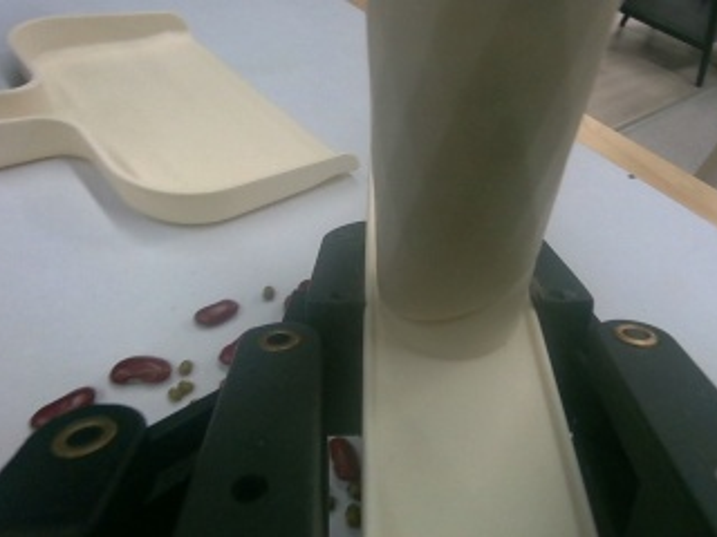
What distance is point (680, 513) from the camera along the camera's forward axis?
0.152ft

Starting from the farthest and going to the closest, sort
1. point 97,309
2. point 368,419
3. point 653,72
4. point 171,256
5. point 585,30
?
point 653,72
point 171,256
point 97,309
point 368,419
point 585,30

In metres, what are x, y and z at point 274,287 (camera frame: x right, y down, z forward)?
(-0.031, 0.007, 0.183)

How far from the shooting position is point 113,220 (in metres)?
0.195

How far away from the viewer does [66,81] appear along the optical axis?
0.260 m

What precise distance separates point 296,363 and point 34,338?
12.4cm

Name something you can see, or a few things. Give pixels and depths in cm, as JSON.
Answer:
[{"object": "cream handle", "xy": [473, 157], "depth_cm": 5.8}]

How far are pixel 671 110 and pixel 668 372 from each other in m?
2.771

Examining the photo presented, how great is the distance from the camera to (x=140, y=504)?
0.191 ft

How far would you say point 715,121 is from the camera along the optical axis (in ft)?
7.428

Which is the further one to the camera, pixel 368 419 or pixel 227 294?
pixel 227 294

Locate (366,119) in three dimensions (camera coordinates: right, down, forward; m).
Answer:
(0.005, -0.088, 0.286)

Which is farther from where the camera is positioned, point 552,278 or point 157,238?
point 157,238

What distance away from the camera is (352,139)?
0.878 feet

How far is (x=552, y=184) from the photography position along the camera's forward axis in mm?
65

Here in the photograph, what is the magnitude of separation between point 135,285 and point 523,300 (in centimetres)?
14.1

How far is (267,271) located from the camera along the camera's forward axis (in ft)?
0.618
